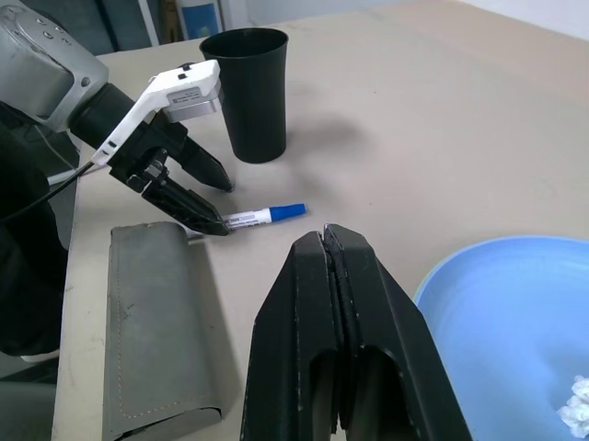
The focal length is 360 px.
How far away from the viewer does the spot at pixel <221, 249> sit?
28.5 cm
Under 9 cm from the camera, the white wad at <578, 405>?
no
Could you estimate how far the spot at pixel <340, 208> is from the camera?
31.1 cm
Could you estimate how far the spot at pixel <177, 327> is from the camera?
22.0 cm
Is the spot at pixel <290, 145> or is the spot at pixel <526, 305> the farther one from the camera?
the spot at pixel <290, 145>
Distance from the white wad at <578, 405> to the spot at pixel <112, 271>?
28.8 cm
From where this photo was taken, how far away is the spot at pixel <112, 271>?
25.5 cm
From the spot at pixel <221, 249>, how far is the spot at pixel <177, 327>?
7.9 cm
